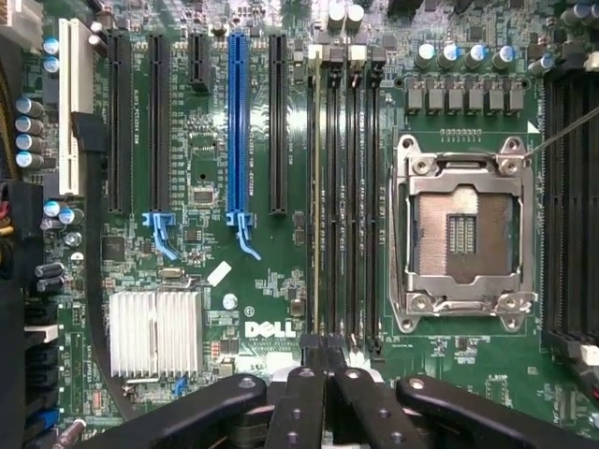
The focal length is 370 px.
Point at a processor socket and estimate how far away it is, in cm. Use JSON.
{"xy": [464, 234], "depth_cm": 19.2}
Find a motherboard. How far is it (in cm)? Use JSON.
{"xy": [206, 140], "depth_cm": 19.3}
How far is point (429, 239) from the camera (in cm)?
19.1
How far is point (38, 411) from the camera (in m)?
0.188
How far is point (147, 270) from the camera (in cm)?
19.3
